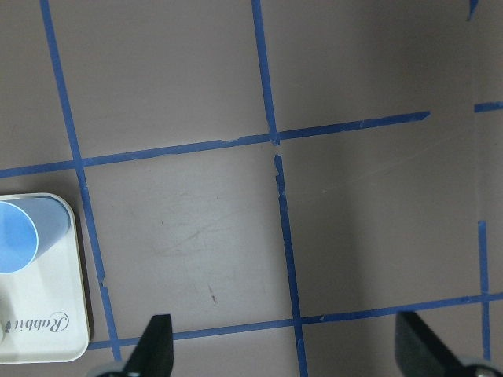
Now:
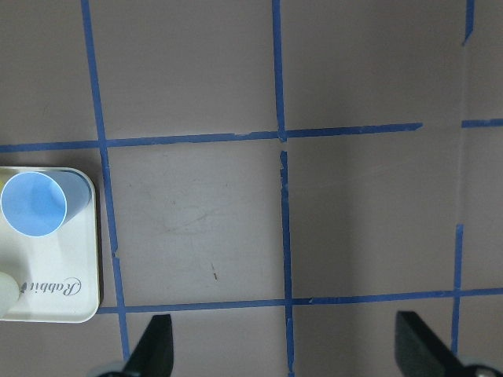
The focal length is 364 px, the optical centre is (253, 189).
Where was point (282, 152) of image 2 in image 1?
[276, 157]
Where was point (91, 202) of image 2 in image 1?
[71, 228]
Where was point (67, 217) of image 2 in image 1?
[43, 248]
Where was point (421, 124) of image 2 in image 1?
[428, 112]
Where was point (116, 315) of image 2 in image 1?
[110, 349]
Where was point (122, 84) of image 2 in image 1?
[94, 96]
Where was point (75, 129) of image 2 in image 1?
[48, 151]
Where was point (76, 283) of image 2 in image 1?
[63, 317]
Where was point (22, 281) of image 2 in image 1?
[5, 320]
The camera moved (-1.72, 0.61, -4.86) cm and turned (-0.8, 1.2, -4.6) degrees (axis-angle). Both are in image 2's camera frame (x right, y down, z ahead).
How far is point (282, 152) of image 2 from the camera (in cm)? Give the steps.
In image 1: (276, 157)
Lens distortion: small
Without the rotation = (276, 157) rotated by (0.8, -1.2, 4.6) degrees = (271, 154)
Shift in x = 271 − 282 = -11 px
Pixels from centre = 271 − 253 = 18 px
Depth = (focal length × move right − pixels from centre × move ahead) / shift = (364 × (-1.72) − 18 × (-4.86)) / (-11) = (-626.08 − (-87.48)) / (-11) = -538.6 / (-11) = 49.0 cm
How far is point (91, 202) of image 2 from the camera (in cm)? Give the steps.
In image 1: (71, 228)
Lens distortion: small
Without the rotation = (71, 228) rotated by (0.8, -1.2, 4.6) degrees = (59, 208)
Shift in x = 59 − 91 = -32 px
Pixels from centre = 59 − 253 = -194 px
Depth = (focal length × move right − pixels from centre × move ahead) / shift = (364 × (-1.72) − (-194) × (-4.86)) / (-32) = (-626.08 − 942.84) / (-32) = -1568.92 / (-32) = 49.0 cm
